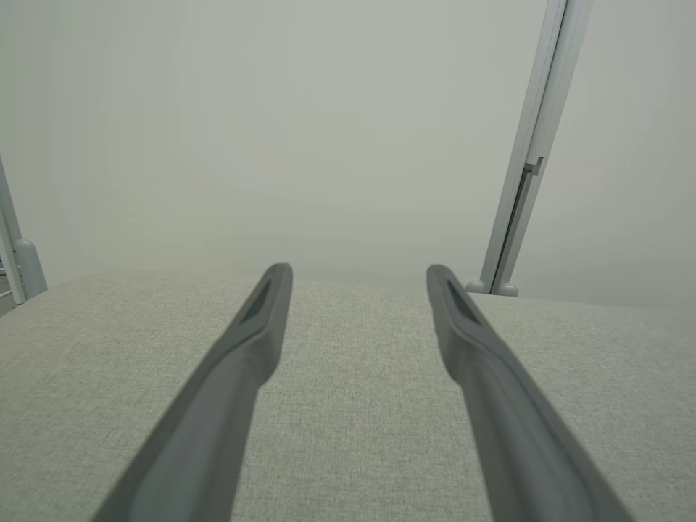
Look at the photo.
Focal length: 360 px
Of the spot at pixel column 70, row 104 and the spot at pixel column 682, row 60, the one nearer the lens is the spot at pixel column 682, row 60.
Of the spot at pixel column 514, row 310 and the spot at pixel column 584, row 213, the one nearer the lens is the spot at pixel column 514, row 310.
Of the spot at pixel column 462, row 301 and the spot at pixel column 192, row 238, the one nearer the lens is the spot at pixel column 462, row 301.
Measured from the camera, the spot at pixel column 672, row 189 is 62.9 cm away.
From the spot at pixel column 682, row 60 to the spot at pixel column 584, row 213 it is 29.8 cm.
